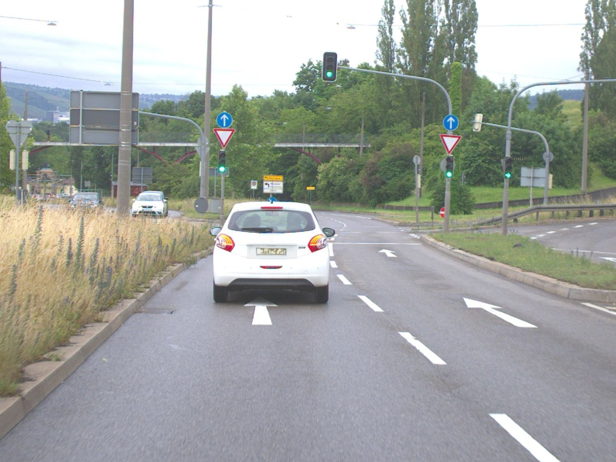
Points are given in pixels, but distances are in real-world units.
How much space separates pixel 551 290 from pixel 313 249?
5.60 metres

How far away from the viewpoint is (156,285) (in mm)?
20690

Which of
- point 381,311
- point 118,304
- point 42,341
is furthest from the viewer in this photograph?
point 381,311

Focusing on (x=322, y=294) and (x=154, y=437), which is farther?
(x=322, y=294)

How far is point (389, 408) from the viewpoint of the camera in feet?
33.3

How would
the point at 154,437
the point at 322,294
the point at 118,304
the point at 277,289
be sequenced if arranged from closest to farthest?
the point at 154,437 → the point at 118,304 → the point at 277,289 → the point at 322,294

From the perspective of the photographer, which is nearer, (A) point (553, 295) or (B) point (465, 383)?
(B) point (465, 383)

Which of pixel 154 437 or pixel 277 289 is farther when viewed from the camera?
pixel 277 289

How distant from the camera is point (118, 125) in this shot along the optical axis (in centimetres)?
4100

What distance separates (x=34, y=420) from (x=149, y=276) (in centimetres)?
1181

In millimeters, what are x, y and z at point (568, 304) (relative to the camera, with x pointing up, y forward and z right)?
(-1073, 20458, 3827)

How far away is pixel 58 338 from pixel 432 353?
12.2 feet

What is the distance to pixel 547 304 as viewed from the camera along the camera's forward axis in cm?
2022

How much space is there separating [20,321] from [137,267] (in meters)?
10.1

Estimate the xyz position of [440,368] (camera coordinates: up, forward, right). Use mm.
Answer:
(-1231, 12566, 1192)

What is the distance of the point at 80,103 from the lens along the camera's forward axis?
4071 centimetres

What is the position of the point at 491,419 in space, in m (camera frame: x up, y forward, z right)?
(-1.31, 9.71, 1.28)

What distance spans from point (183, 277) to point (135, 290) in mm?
6404

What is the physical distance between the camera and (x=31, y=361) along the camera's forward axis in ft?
34.2

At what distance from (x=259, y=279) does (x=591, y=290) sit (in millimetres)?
5506

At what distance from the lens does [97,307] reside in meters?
14.8

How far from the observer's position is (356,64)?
50.8 metres

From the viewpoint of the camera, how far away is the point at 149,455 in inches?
324
